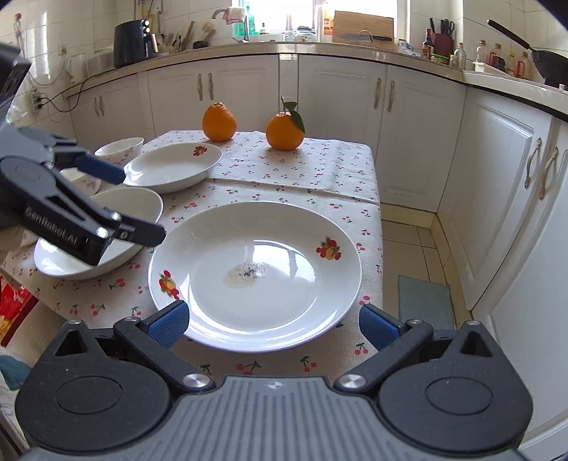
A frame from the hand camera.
Please estimate how far the soiled plate at (256,273) lies from point (127,352).
17.1 centimeters.

Determine whether the bare orange at (219,122) is positioned at a distance of less than 110 centimeters from the camera. Return a boolean.
True

Depth of point (409,305) from the viewer?
87.3 centimeters.

Give me the range from the camera to the cherry-print tablecloth at (305,177).
42.2 centimeters.

How far would I have to move to get from the bare orange at (219,122) to the cherry-print tablecloth at (305,177) in a straight line?
27.0 centimeters.

